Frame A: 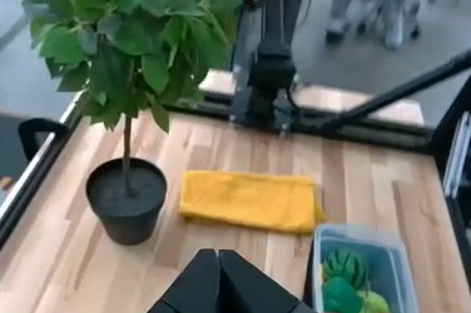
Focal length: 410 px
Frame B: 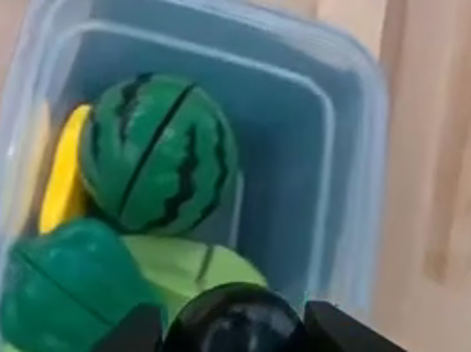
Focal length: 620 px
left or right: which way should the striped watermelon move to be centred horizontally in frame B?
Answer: right
